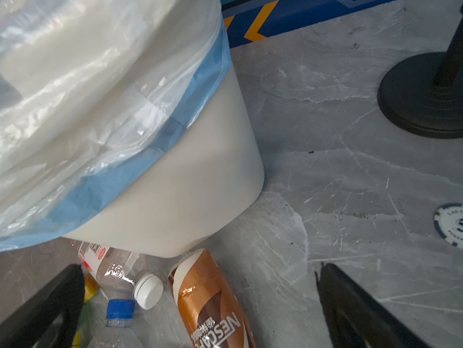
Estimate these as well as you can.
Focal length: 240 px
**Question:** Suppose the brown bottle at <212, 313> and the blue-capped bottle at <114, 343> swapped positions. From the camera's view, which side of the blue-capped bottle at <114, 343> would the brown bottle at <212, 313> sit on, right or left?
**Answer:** Left

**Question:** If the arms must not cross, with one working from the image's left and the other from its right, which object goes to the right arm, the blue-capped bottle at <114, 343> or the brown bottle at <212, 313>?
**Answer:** The brown bottle

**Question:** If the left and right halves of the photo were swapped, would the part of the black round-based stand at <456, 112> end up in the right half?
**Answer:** No

